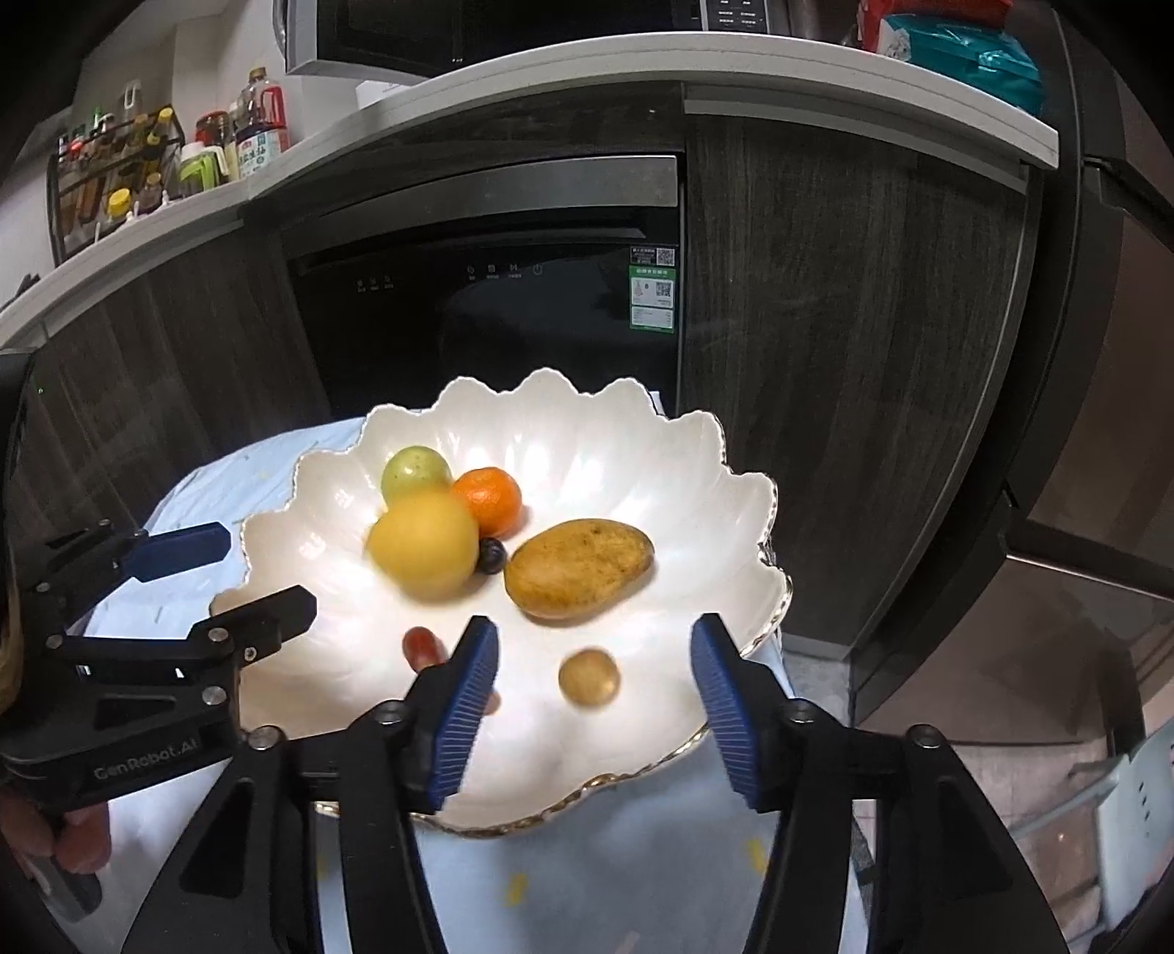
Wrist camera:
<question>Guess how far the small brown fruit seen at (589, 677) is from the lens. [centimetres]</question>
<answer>18.8</answer>
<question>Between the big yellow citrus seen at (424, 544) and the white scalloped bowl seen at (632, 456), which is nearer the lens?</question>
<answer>big yellow citrus</answer>
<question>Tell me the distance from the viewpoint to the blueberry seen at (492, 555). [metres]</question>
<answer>0.249</answer>
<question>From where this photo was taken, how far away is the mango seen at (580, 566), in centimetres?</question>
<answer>21.1</answer>
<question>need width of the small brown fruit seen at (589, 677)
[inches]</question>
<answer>1.1</answer>
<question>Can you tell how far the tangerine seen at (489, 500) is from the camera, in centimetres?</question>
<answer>25.7</answer>
